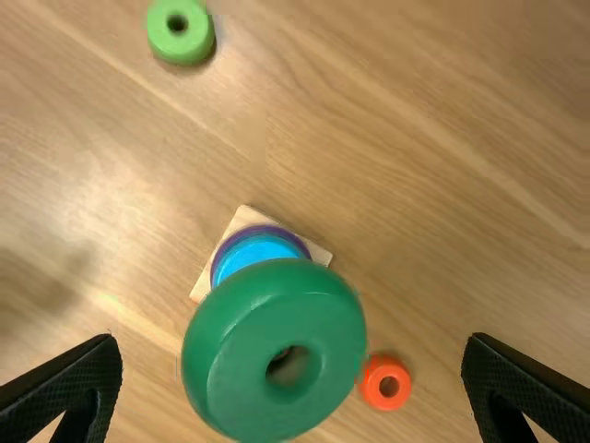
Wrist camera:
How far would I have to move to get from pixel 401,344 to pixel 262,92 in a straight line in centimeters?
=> 24.7
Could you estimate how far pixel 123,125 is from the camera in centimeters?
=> 28.8
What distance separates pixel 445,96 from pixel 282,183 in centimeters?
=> 16.5
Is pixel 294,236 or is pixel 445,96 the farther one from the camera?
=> pixel 445,96
